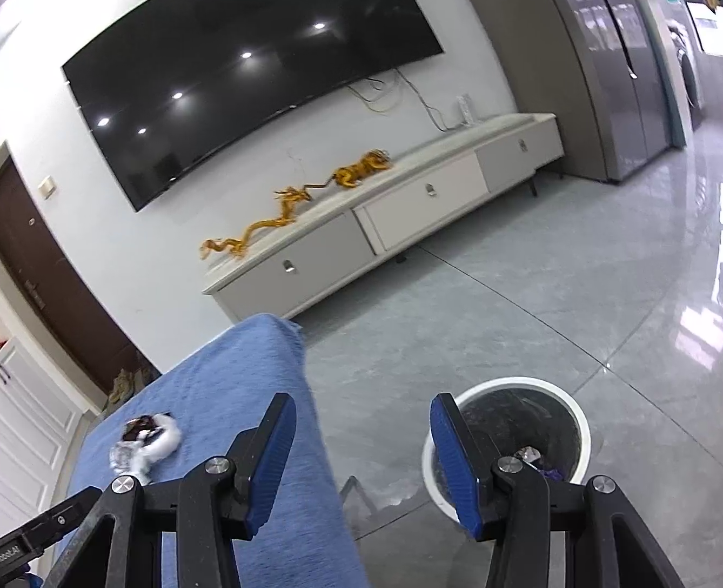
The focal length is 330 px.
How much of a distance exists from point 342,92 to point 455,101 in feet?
1.94

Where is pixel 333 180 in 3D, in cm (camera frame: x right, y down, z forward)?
(-11.9, -48.7, 137.1)

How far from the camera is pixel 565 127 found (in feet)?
4.30

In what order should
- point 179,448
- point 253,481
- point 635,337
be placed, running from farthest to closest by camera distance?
point 635,337 > point 179,448 > point 253,481

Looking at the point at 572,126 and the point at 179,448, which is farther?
the point at 572,126

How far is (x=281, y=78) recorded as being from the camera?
44.41 inches

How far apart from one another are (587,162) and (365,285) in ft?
4.33

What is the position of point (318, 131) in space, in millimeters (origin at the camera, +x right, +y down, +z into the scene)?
(-188, -717, 1329)

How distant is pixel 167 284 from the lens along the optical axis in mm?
1361

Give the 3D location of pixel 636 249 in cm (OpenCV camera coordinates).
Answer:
(98.9, -18.3, 88.7)

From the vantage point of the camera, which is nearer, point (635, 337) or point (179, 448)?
point (179, 448)

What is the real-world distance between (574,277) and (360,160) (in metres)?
0.95

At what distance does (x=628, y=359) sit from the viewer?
0.63m

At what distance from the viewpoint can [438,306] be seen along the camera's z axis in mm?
1140

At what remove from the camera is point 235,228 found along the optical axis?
137.8 centimetres

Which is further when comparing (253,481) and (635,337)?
(635,337)

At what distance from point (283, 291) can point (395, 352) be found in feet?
1.61

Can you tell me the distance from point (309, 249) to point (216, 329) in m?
0.69

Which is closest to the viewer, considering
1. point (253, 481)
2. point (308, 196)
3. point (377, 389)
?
point (253, 481)

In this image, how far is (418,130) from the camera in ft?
4.80

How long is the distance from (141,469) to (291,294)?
96.8cm

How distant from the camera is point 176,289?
1385 millimetres

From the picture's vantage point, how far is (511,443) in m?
0.53
